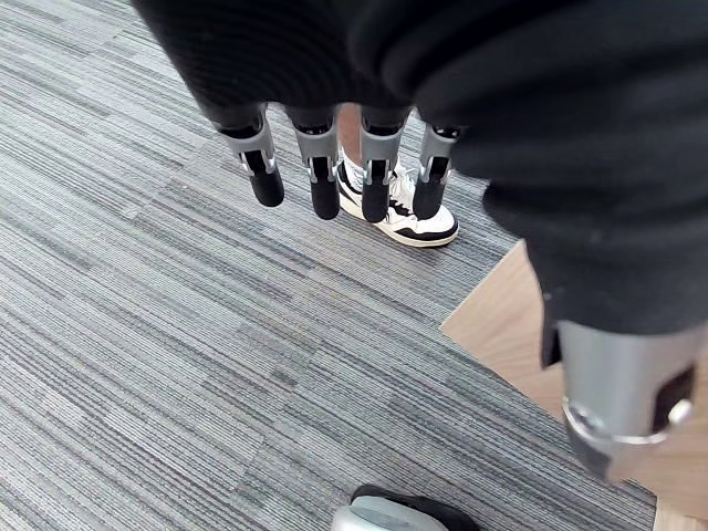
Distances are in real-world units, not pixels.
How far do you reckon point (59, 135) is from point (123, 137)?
14.7 cm.
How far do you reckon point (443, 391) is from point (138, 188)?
74.5 cm.
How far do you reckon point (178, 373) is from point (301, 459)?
25.2 cm.
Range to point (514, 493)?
52.4 cm.
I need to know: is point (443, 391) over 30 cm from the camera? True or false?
True.
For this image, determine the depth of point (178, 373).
57.2 cm.
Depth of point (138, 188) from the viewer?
72.5 cm.
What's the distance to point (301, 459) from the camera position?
52.9 cm.
